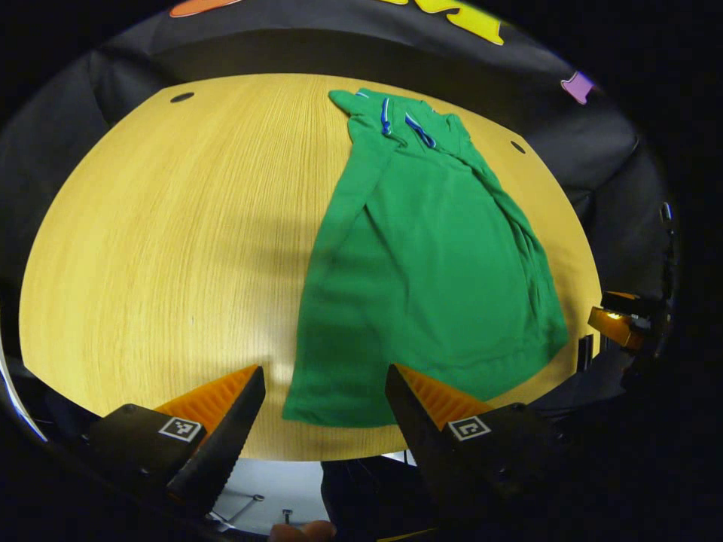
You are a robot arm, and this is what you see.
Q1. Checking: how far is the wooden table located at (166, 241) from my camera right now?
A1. around 16.6 cm

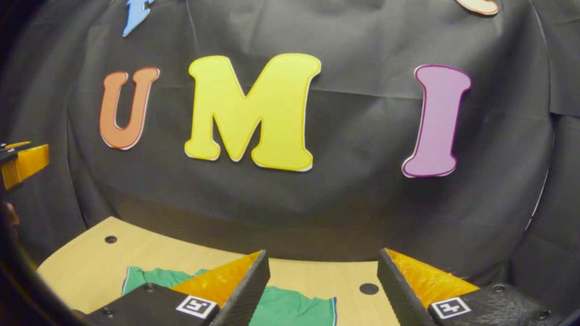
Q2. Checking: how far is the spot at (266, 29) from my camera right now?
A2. around 50.4 cm

